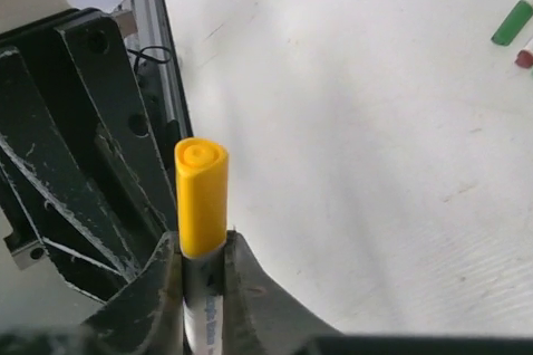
How far is the yellow cap seen at (201, 157) from me, looking through this camera? Use centimeters. Return JSON.
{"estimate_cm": 10.9}
how wide would u say the yellow cap seen at (201, 157) is
Use centimeters. Return JSON.
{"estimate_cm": 1.2}
